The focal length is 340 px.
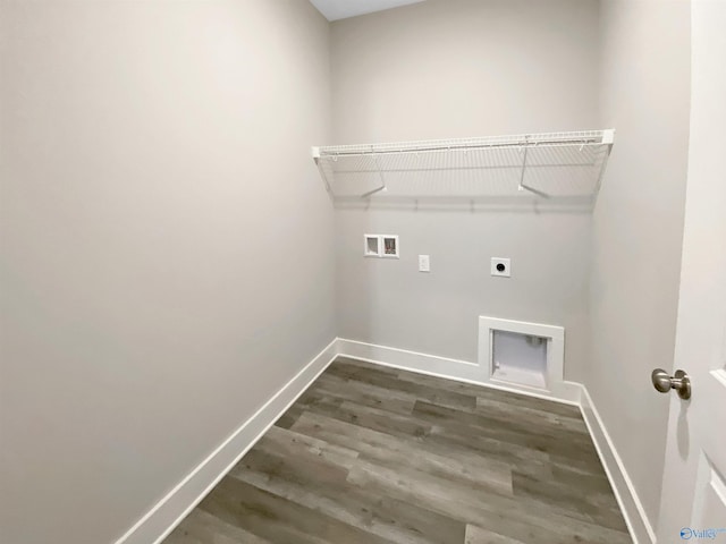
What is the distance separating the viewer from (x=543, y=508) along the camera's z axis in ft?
4.85

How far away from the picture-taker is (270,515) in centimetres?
148

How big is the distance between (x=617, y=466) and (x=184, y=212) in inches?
87.6

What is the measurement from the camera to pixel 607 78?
1721 millimetres

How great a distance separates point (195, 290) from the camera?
152 cm

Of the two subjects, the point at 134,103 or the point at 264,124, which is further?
the point at 264,124

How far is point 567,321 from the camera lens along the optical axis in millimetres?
2148

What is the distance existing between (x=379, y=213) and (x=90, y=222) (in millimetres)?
1773

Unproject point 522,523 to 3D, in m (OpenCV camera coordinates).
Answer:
(0.67, 1.05, 1.41)

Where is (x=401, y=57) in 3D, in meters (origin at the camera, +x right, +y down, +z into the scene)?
(0.26, -1.45, 2.28)

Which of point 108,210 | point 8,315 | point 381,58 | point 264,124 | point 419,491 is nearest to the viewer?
point 8,315

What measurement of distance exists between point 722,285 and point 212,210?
1.69 metres

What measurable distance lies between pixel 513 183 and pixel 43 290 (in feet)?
7.54

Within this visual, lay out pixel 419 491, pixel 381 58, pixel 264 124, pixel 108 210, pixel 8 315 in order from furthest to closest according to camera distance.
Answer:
pixel 381 58, pixel 264 124, pixel 419 491, pixel 108 210, pixel 8 315

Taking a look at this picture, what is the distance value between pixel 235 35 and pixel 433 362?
2346 millimetres

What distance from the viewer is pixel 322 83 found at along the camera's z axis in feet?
7.94

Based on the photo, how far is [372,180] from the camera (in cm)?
250

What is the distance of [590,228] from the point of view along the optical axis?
1.99 meters

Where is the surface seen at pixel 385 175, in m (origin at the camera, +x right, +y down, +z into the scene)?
(0.16, -0.71, 2.46)

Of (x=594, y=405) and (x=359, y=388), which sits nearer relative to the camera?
(x=594, y=405)

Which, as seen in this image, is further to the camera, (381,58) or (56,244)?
(381,58)

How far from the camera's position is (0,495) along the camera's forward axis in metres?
0.93

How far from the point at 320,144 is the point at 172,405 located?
1865 millimetres
